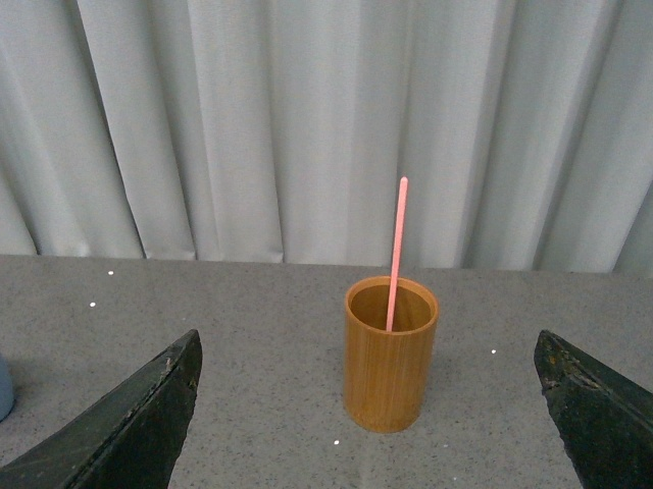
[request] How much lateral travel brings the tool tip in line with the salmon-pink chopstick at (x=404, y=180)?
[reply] right: 6.4 centimeters
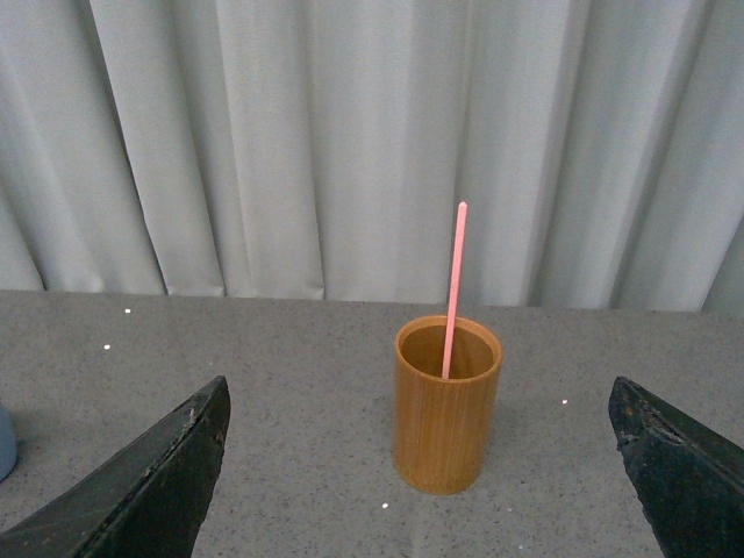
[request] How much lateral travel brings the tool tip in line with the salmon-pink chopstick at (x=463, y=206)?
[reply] right: 6.5 centimeters
